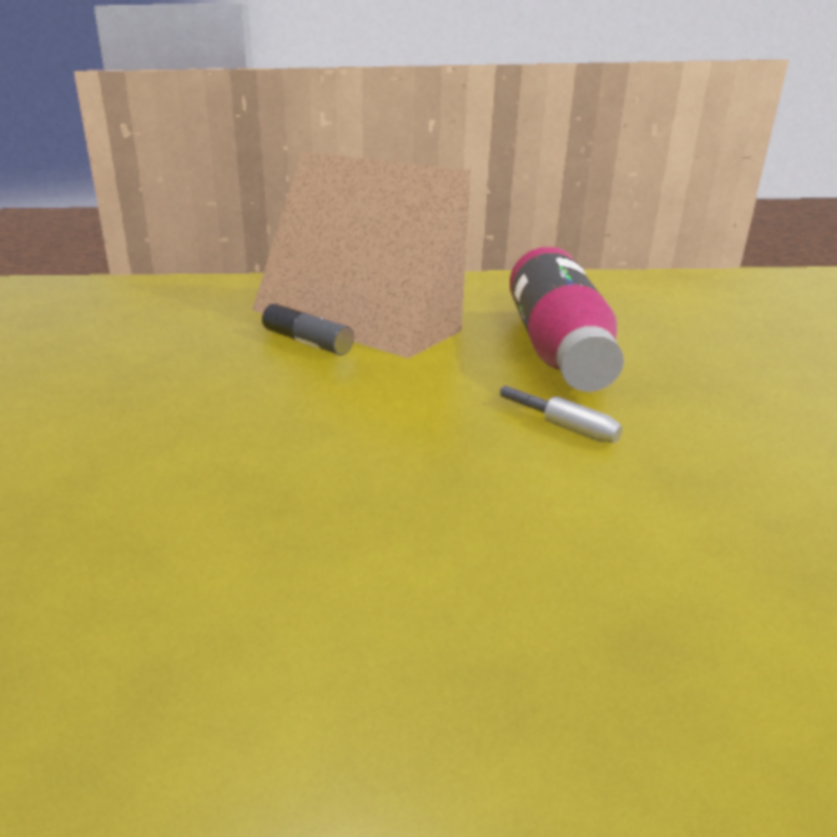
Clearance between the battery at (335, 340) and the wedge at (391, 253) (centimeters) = 1.1
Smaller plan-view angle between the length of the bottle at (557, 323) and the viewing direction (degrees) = 2
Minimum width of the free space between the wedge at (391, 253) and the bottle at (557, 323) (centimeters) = 3.3
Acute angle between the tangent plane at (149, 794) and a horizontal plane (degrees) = 0
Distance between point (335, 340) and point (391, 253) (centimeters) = 6.9
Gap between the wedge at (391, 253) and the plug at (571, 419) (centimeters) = 7.4
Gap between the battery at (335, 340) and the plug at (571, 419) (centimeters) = 10.4
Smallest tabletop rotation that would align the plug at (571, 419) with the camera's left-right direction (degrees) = 42
